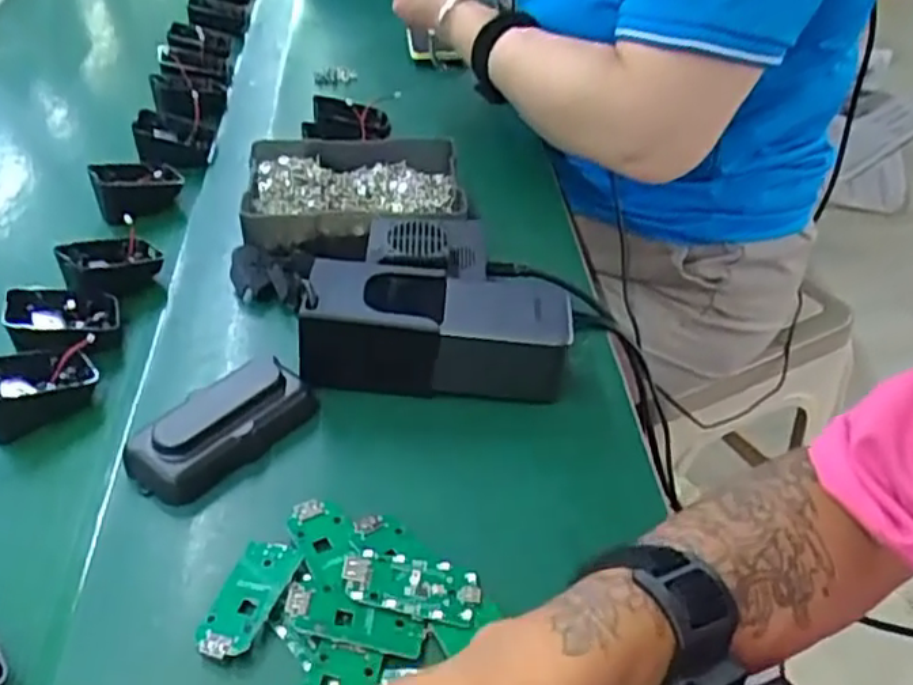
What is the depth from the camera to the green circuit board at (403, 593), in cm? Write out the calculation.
Edge pixels: (341, 575), (482, 600)
Real size parallel to the image plane ≈ 6.7 cm
Apparent size = √((482 - 341)² + (600 - 575)²) = 143 px
Focal length ≈ 810 px
Distance from the camera = focal length × real size / apparent size = 810 × 6.7 / 143 = 38.0 cm
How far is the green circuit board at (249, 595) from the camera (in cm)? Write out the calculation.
Edge pixels: (282, 543), (213, 660)
Real size parallel to the image plane ≈ 6.4 cm
Apparent size = √((282 - 213)² + (660 - 543)²) = 136 px
Distance from the camera = focal length × real size / apparent size = 810 × 6.4 / 136 = 38.1 cm
